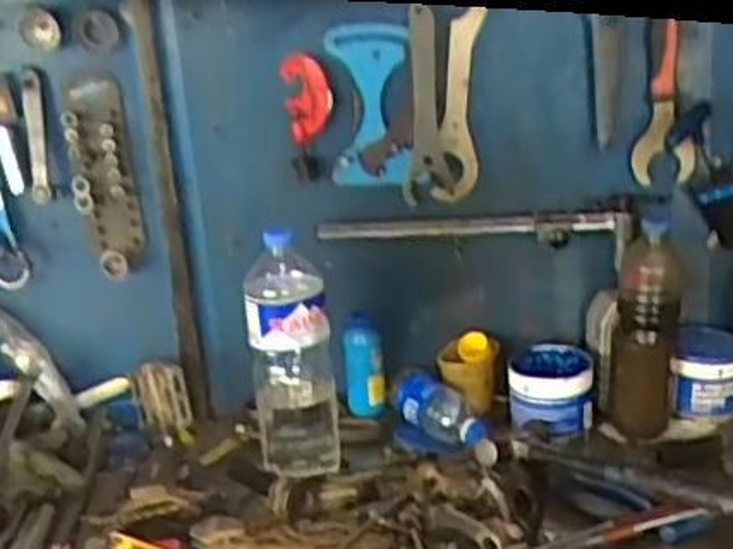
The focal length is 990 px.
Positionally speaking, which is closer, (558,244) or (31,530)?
(31,530)

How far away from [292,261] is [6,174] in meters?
0.390

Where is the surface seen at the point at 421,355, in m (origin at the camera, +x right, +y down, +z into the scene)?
(0.072, 0.107, 1.290)

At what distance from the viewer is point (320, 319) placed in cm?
110.4

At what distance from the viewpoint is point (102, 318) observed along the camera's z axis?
1.329m

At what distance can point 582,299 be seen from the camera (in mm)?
1242

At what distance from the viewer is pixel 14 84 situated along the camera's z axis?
1.196 m

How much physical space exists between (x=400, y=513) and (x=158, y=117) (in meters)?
0.558

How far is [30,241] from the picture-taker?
4.174 ft

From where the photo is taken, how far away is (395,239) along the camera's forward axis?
127.1cm

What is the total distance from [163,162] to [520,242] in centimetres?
45.4

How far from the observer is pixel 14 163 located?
1.207 meters

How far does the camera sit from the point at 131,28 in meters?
1.143

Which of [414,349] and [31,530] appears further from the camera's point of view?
[414,349]

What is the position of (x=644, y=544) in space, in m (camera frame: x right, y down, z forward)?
(0.273, 0.266, 0.963)

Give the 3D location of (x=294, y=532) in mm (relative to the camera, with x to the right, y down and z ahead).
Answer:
(-74, 266, 1021)

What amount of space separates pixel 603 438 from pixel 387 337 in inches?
11.81

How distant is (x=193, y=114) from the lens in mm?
1201

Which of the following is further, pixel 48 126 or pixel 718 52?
pixel 48 126

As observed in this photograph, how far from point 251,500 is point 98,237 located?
39.5 centimetres

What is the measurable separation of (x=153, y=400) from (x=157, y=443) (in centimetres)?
6.3
